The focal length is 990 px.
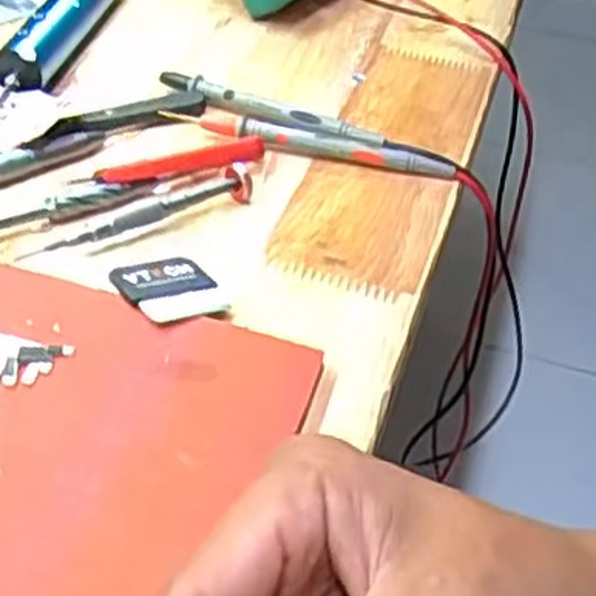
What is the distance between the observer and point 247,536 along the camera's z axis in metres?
0.222

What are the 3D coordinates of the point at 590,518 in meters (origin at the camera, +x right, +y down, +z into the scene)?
(0.390, 0.293, 1.364)

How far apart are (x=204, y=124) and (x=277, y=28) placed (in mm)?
141

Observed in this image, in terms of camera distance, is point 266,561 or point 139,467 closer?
point 266,561

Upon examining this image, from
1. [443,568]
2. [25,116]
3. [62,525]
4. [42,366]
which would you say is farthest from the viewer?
[25,116]

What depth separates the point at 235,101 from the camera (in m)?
0.508

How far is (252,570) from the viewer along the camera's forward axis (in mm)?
219

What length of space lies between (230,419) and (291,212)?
0.142 m

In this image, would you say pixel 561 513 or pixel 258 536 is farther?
pixel 561 513

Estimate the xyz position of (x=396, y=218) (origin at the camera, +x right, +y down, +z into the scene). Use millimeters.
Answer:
(45, -37, 457)

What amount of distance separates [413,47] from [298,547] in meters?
0.434

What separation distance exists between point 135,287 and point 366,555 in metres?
0.188

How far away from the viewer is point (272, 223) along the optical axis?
0.456m

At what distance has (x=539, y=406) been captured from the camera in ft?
4.587

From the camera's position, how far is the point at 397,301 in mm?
415

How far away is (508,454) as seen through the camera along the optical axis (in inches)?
53.39

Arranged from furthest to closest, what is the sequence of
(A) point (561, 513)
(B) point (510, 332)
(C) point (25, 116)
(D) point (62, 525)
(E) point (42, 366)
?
(A) point (561, 513) > (B) point (510, 332) > (C) point (25, 116) > (E) point (42, 366) > (D) point (62, 525)

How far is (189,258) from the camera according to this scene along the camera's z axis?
0.418 metres

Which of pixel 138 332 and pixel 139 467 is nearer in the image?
pixel 139 467

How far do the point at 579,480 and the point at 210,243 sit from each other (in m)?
1.071

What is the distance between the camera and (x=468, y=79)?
0.580 metres

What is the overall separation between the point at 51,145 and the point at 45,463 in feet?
0.623

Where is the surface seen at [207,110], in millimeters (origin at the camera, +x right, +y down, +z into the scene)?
(-47, -98, 510)
